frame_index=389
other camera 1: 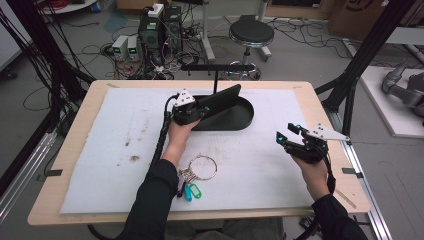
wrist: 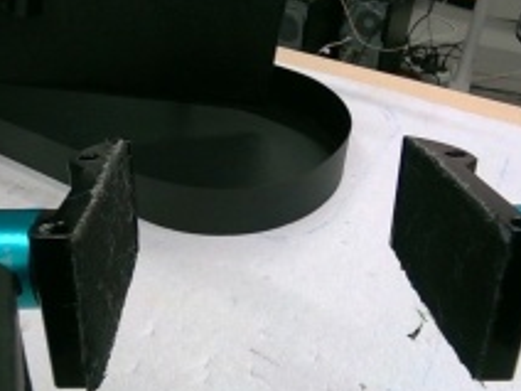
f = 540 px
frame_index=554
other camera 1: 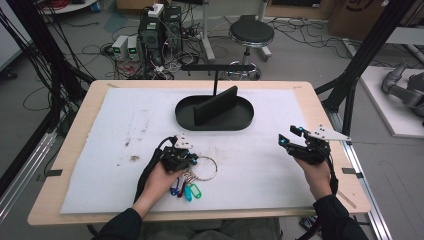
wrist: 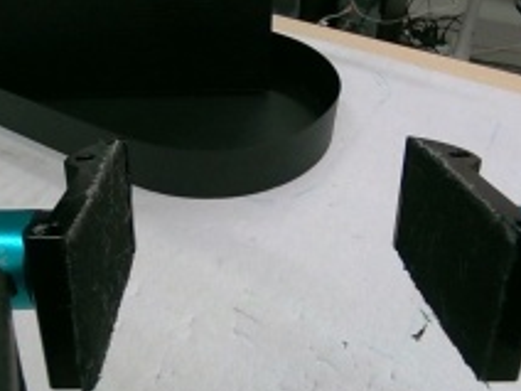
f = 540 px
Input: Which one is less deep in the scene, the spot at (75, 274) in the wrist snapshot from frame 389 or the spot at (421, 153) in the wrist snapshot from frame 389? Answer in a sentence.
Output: I'd say the spot at (75, 274) in the wrist snapshot from frame 389.
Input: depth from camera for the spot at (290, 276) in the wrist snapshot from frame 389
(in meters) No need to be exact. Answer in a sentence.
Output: The camera is 0.26 m from the spot at (290, 276) in the wrist snapshot from frame 389.
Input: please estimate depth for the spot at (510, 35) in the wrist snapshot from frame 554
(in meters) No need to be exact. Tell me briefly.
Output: About 2.10 m.
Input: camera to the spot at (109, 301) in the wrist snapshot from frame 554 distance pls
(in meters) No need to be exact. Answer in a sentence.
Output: The camera is 0.10 m from the spot at (109, 301) in the wrist snapshot from frame 554.
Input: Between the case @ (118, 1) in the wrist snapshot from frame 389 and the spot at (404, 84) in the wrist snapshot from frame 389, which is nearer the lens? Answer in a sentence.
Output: That would be the case @ (118, 1) in the wrist snapshot from frame 389.
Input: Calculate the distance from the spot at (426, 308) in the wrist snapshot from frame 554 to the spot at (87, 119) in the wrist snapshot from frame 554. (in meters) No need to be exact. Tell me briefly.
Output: 0.23 m or so.
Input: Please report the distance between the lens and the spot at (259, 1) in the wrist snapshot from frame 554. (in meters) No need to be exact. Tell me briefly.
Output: 0.33 m or so.
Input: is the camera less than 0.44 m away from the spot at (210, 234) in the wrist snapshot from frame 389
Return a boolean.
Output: true
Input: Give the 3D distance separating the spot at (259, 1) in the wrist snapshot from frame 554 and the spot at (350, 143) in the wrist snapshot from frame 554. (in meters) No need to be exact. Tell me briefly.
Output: Best guess: 0.10 m.
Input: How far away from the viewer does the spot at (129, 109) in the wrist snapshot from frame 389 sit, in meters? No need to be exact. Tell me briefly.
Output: Somewhere near 0.38 m.
